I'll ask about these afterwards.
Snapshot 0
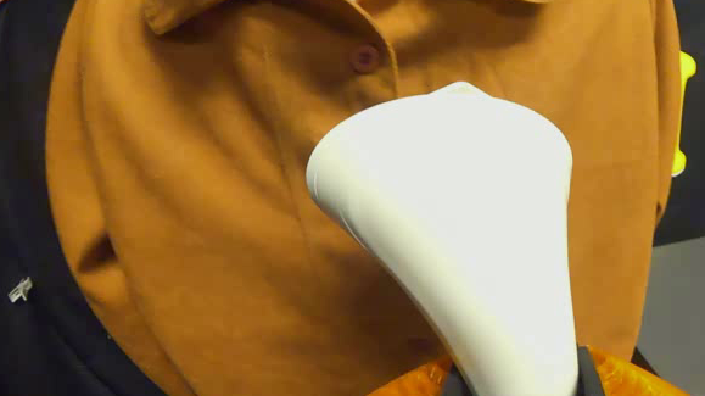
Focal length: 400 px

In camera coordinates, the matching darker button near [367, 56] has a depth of 0.180 m.
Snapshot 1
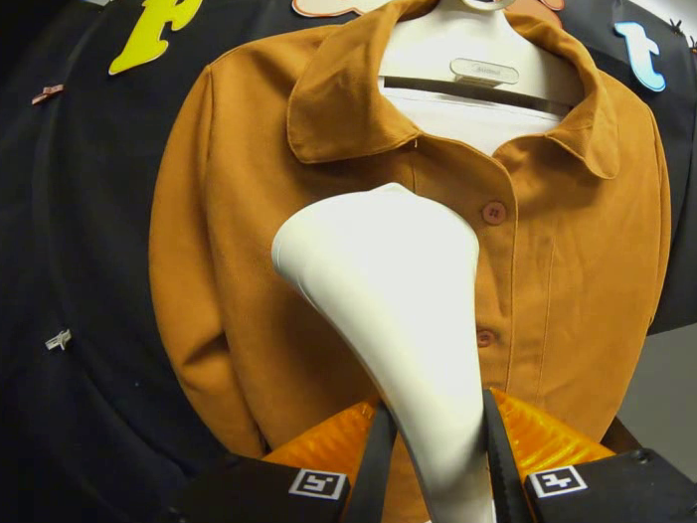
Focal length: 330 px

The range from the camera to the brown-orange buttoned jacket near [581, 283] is 0.192 m.
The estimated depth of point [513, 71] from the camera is 0.164 m.
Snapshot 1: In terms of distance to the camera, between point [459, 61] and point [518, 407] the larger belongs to point [459, 61].
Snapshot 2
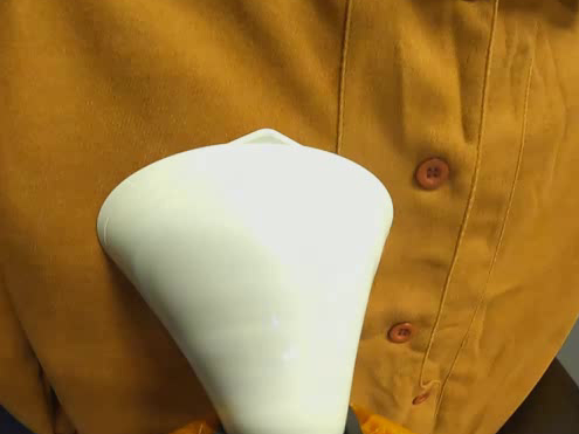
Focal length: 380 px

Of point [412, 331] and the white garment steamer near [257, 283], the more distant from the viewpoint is point [412, 331].
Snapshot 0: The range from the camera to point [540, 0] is 0.159 m.
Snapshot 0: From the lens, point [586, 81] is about 0.180 m away.
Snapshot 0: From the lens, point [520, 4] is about 0.170 m away.
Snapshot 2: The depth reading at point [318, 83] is 0.121 m.
